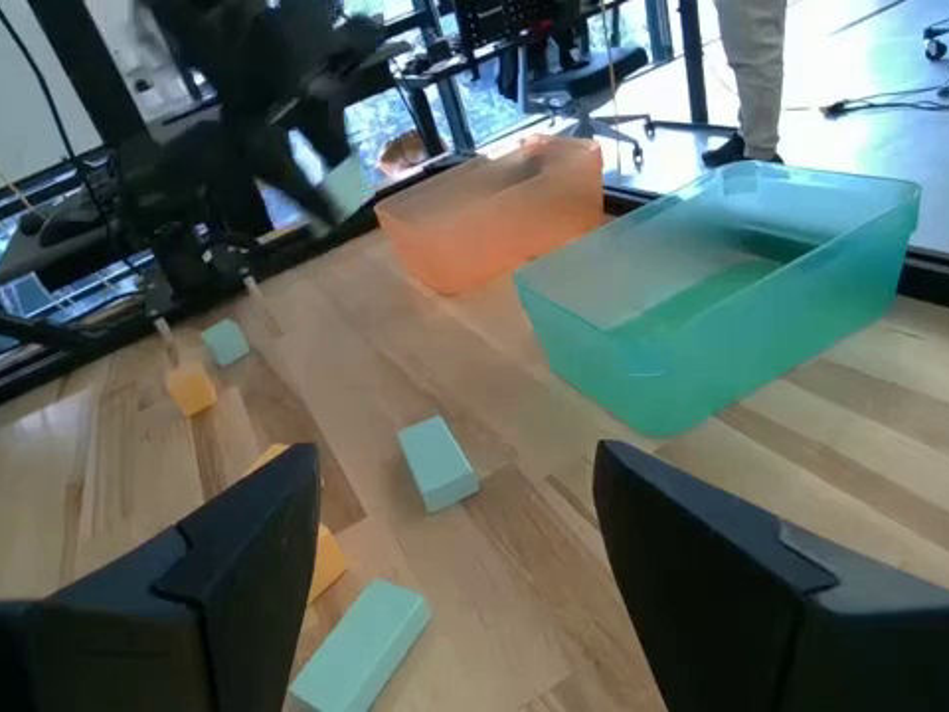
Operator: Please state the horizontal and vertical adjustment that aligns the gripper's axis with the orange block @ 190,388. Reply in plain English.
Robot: Aligning the claw with the orange block @ 190,388 in the gripper frame takes 183 millimetres to the left and 150 millimetres down.
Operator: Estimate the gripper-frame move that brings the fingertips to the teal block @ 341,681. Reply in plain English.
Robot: The fingertips need to go 36 millimetres to the left, 158 millimetres down and 101 millimetres forward.
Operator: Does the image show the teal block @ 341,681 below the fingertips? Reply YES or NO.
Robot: YES.
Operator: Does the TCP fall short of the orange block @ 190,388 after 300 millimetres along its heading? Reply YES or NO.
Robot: YES
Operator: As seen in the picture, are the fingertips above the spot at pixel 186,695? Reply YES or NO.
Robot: YES.
